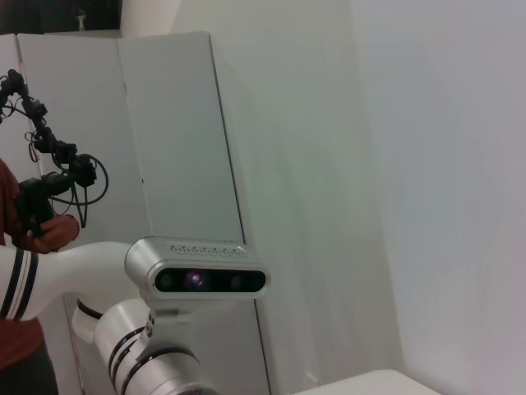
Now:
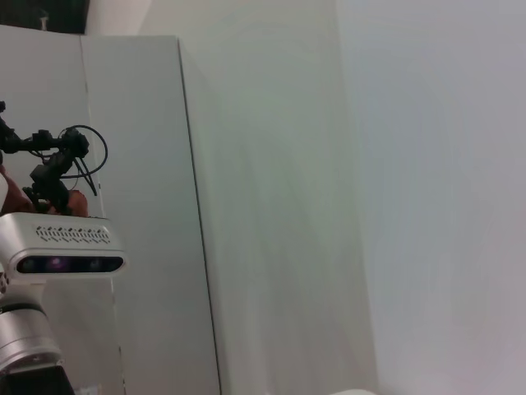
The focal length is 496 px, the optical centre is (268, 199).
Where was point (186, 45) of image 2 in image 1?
[216, 41]
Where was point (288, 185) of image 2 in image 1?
[317, 176]
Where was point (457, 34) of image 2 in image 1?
[460, 42]
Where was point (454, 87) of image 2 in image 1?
[460, 91]
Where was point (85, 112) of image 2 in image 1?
[126, 112]
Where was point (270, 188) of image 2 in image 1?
[302, 179]
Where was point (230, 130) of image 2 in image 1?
[261, 123]
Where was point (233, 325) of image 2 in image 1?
[274, 309]
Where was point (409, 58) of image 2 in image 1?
[419, 63]
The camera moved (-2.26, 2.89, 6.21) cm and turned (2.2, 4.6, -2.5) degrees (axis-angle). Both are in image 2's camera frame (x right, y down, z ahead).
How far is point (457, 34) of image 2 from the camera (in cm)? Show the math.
In image 1: (460, 42)
Lens distortion: small
Corrected for the turn = (460, 42) rotated by (-2.2, -4.6, 2.5) degrees = (420, 74)
Disparity in y = 74 - 34 = 40 px
Pixels from centre = 74 - 199 = -125 px
Depth = (focal length · move down - pixels from centre · move ahead) / disparity = (496 · 2.89 - (-125) · 6.21) / 40 = (1433.44 - (-776.25)) / 40 = 2209.69 / 40 = 55.2 cm
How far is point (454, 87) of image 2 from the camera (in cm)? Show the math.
In image 1: (460, 91)
Lens distortion: small
Corrected for the turn = (460, 91) rotated by (-2.2, -4.6, 2.5) degrees = (418, 121)
Disparity in x = 418 - 454 = -36 px
Pixels from centre = 418 - 268 = 150 px
Depth = (focal length · move right - pixels from centre · move ahead) / disparity = (496 · (-2.26) - 150 · 6.21) / (-36) = (-1120.96 - 931.5) / (-36) = -2052.46 / (-36) = 57.0 cm
